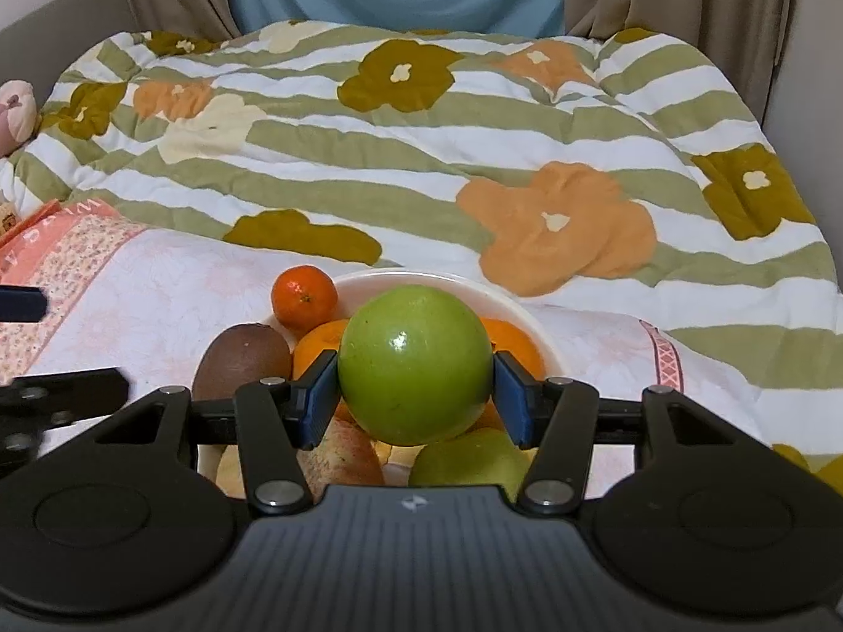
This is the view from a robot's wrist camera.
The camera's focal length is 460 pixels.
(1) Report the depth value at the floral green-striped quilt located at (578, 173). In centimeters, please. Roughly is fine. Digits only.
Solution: 65
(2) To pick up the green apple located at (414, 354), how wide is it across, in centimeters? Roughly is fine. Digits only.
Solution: 4
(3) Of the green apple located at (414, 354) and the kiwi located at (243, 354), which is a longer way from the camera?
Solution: kiwi
